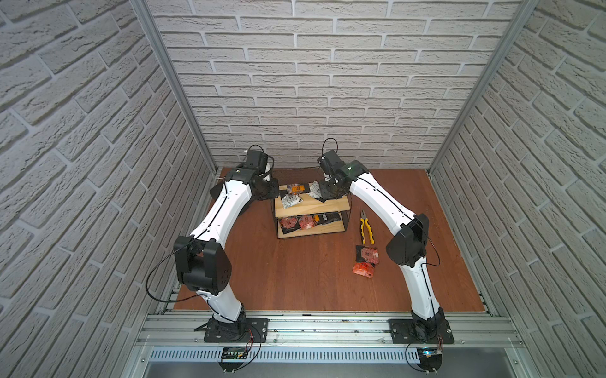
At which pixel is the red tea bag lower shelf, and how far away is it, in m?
(286, 222), 0.994 m
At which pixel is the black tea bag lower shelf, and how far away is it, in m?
(324, 218), 1.010 m
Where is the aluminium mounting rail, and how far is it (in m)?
(486, 332), 0.773 m
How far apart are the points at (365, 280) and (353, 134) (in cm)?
65.8
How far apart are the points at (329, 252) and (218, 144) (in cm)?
76.1
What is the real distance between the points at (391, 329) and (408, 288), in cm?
20.2
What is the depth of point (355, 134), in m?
1.102
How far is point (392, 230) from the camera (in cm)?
57.2
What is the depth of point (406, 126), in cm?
106.8
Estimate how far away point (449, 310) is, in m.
0.806
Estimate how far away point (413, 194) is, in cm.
112.7
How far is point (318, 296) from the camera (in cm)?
83.0
